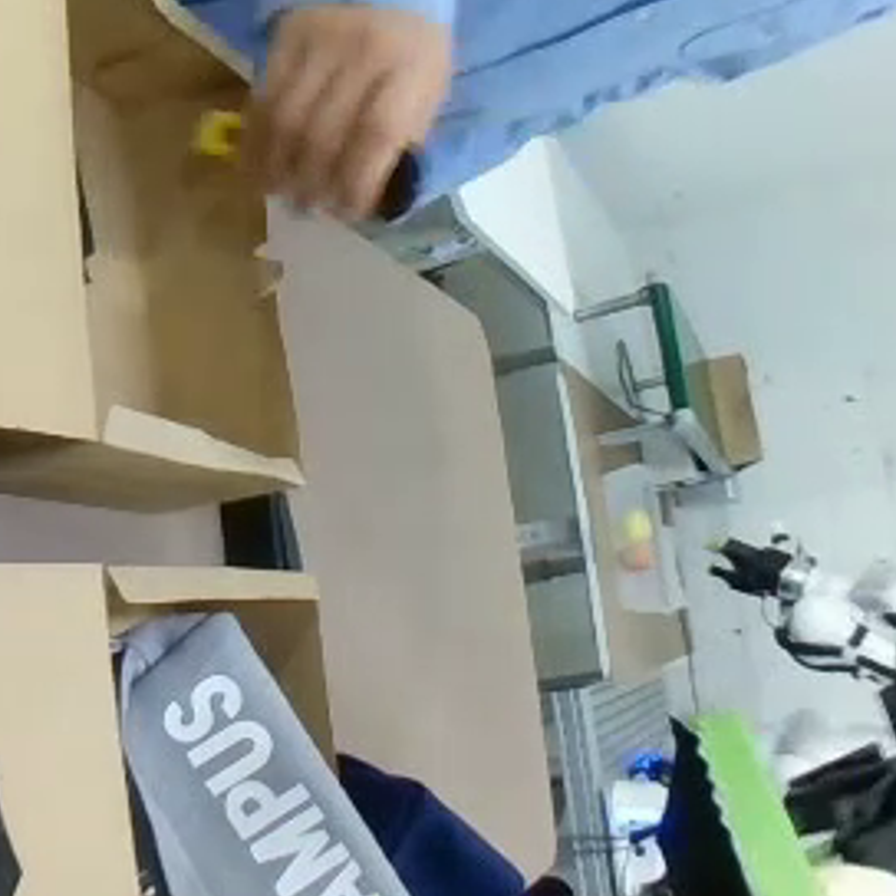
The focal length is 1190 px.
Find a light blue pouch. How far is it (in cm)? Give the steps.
Pixel: (271, 828)
Endpoints: (168, 894), (342, 786)
Apparent size = √((342 - 168)² + (894 - 786)²) = 205 px
Real size ≈ 9.1 cm
Distance = focal length × real size / apparent size = 1190 × 9.1 / 205 = 52.8 cm
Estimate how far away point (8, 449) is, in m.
0.459
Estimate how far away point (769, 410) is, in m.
3.777
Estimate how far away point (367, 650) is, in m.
0.826
